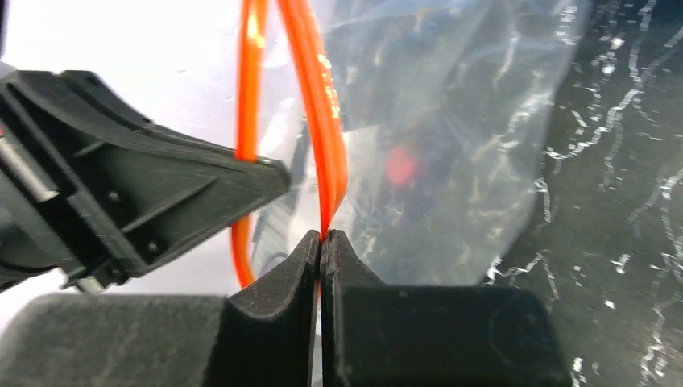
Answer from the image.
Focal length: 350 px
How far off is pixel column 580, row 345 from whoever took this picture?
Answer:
28.9 cm from the camera.
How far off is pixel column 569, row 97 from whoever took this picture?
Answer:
31.5 cm from the camera.
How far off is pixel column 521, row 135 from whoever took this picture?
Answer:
34.4 cm from the camera.
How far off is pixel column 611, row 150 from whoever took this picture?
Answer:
28.7 cm from the camera.
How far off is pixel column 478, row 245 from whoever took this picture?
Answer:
36.5 cm from the camera.
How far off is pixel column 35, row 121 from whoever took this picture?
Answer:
14.3 cm from the camera.
